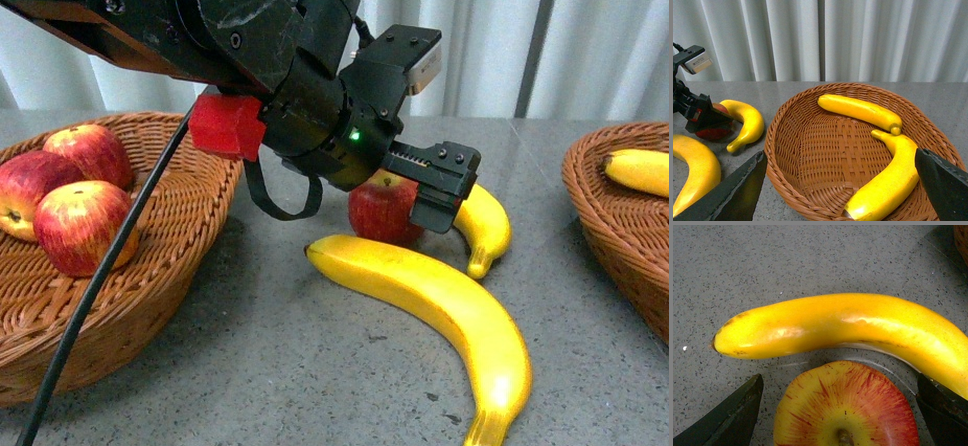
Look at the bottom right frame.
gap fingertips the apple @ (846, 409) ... 0.029 m
